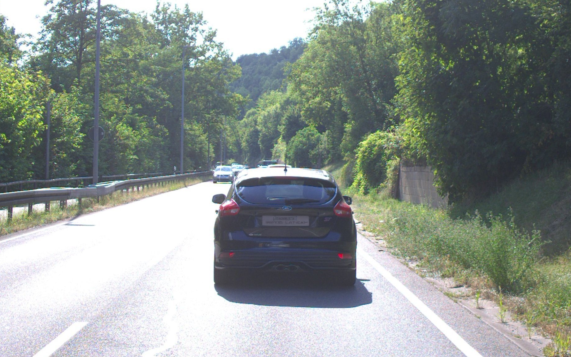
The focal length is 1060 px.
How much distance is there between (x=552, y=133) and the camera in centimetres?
2239

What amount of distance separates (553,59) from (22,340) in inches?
667

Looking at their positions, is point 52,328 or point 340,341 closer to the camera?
point 340,341

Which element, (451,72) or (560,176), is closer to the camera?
(560,176)

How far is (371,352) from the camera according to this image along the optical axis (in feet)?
28.5

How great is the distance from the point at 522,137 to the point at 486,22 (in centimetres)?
275

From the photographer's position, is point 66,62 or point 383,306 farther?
point 66,62

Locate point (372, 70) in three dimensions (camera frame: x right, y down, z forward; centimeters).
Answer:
(514, -634, 6240)

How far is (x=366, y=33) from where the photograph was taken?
63.7 metres

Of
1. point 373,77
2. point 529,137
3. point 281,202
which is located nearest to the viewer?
point 281,202

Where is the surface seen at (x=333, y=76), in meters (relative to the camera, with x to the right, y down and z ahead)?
(2.83, -5.97, 62.27)

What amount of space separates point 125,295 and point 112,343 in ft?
10.6

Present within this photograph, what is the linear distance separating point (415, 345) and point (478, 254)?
559 centimetres

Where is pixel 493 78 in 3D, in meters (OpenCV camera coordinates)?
(4.67, -2.22, 23.77)

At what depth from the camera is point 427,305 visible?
1156cm

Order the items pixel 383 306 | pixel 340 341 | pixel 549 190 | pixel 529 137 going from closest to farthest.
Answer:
pixel 340 341 < pixel 383 306 < pixel 549 190 < pixel 529 137

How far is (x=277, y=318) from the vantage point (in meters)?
10.5

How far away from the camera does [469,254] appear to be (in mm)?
14914

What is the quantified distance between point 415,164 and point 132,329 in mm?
28517

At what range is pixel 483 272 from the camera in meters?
13.8

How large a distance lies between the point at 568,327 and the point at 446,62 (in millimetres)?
16009

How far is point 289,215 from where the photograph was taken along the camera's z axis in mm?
12347

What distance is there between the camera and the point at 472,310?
441 inches
